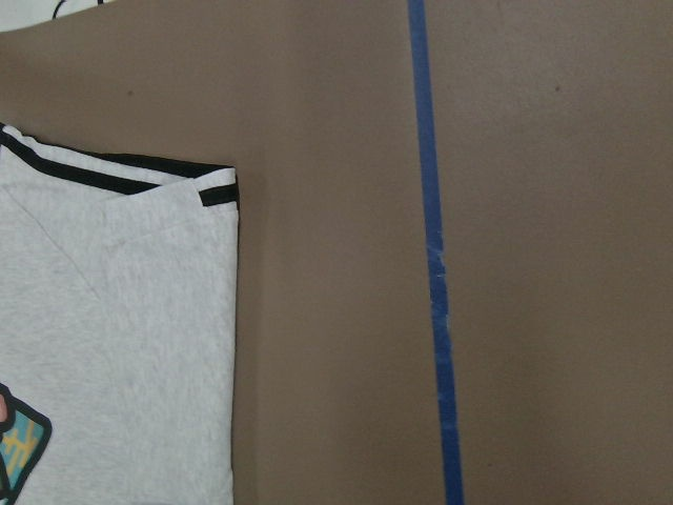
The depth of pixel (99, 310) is 35.3 centimeters.
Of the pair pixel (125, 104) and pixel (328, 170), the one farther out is pixel (125, 104).
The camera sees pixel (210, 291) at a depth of 31.5 centimeters.
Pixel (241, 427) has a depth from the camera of 31.7 centimeters.
